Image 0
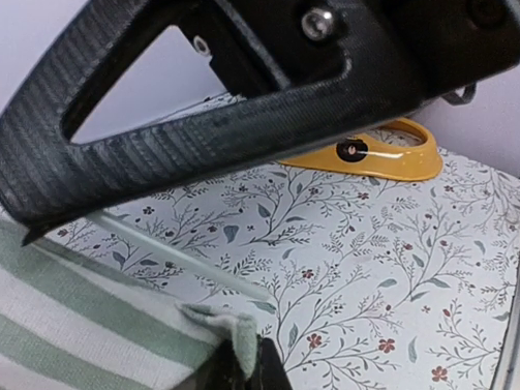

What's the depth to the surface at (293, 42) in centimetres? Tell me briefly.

Looks like 6.4 cm.

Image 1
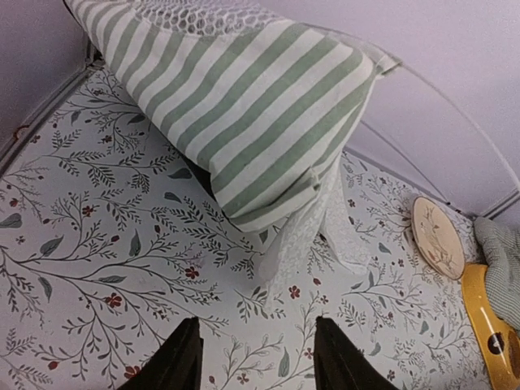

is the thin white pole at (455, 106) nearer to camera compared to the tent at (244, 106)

no

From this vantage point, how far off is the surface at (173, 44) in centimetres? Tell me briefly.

15.7 cm, roughly.

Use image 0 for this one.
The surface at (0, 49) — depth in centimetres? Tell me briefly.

About 42.3 cm.

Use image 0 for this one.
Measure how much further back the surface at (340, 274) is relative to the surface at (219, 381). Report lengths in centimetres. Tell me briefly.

It's 32.2 cm deeper.

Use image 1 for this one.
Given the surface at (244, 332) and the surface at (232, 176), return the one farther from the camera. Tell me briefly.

The farther one is the surface at (244, 332).

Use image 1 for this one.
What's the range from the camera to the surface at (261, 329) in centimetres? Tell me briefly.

I'd say 28.2 cm.

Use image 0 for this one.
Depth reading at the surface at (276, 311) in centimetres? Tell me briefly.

Roughly 35.3 cm.

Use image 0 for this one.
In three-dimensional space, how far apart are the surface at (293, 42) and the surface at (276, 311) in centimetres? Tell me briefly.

My estimate is 32.6 cm.

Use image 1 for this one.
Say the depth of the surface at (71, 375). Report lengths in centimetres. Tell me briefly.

Estimated at 17.5 cm.

